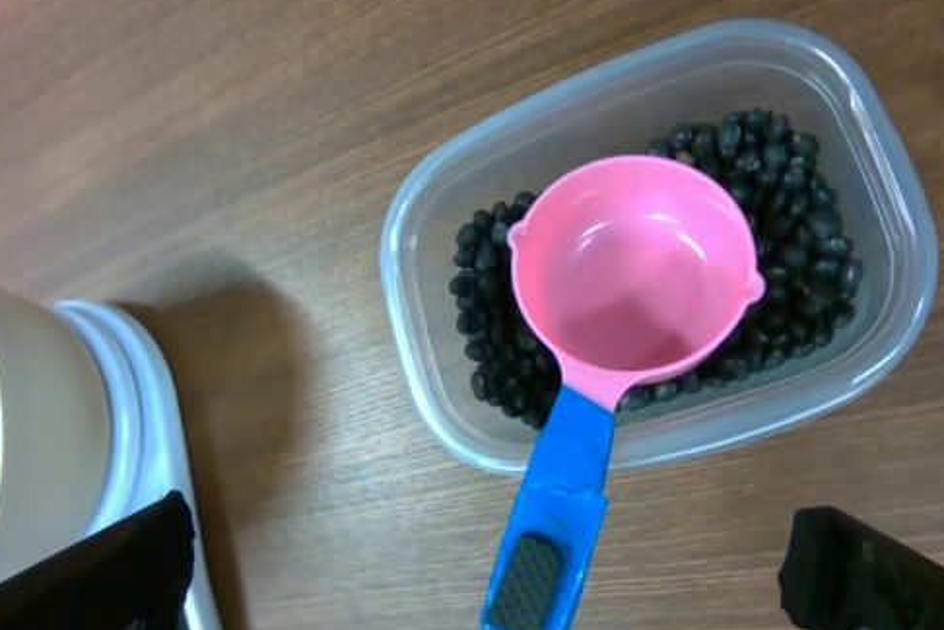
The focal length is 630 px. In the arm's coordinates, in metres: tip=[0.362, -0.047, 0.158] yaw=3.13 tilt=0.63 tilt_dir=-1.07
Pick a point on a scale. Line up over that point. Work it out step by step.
Scale: at (148, 438)
Where the gripper would land: (607, 462)
Offset right in the picture: about -0.247 m
Offset up in the picture: about -0.008 m (measured parallel to the ground, though from here the point appears above the landing spot)
Picture right, in the arm's axes = (cos(yaw), sin(yaw)) = (cos(3.13), sin(3.13)) = (-1.000, 0.012)
Picture up, in the arm's axes = (-sin(yaw), cos(yaw)) = (-0.012, -1.000)
Move = offset right * picture right + offset up * picture up = -0.247 * (-1.000, 0.012) + (-0.008) * (-0.012, -1.000) = (0.247, 0.005) m
New position = tip + move = (0.362, -0.047) + (0.247, 0.005) = (0.609, -0.042) m
Length of the move = sqrt(0.247^2 + 0.005^2) = 0.247 m
Already lined up (within 0.02 m)? 0.247 >= 0.02, so no
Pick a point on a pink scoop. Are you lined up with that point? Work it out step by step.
Pink scoop: at (636, 277)
Where the gripper would land: (607, 462)
Offset right in the picture: about 0.003 m
Offset up in the picture: about 0.060 m
Picture right, in the arm's axes = (cos(yaw), sin(yaw)) = (cos(3.13), sin(3.13)) = (-1.000, 0.012)
Picture up, in the arm's axes = (-sin(yaw), cos(yaw)) = (-0.012, -1.000)
Move = offset right * picture right + offset up * picture up = 0.003 * (-1.000, 0.012) + 0.060 * (-0.012, -1.000) = (-0.004, -0.060) m
New position = tip + move = (0.362, -0.047) + (-0.004, -0.060) = (0.358, -0.107) m
Length of the move = sqrt((-0.004)^2 + (-0.060)^2) = 0.060 m
Lined up (within 0.02 m)? 0.060 >= 0.02, so no
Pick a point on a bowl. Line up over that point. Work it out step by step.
Bowl: at (53, 430)
Where the gripper would land: (607, 462)
Offset right in the picture: about -0.240 m
Offset up in the picture: about 0.000 m
Picture right, in the arm's axes = (cos(yaw), sin(yaw)) = (cos(3.13), sin(3.13)) = (-1.000, 0.012)
Picture up, in the arm's axes = (-sin(yaw), cos(yaw)) = (-0.012, -1.000)
Move = offset right * picture right + offset up * picture up = -0.240 * (-1.000, 0.012) + 0.000 * (-0.012, -1.000) = (0.240, -0.003) m
New position = tip + move = (0.362, -0.047) + (0.240, -0.003) = (0.602, -0.050) m
Length of the move = sqrt(0.240^2 + (-0.003)^2) = 0.240 m
Already lined up (within 0.02 m)? 0.240 >= 0.02, so no
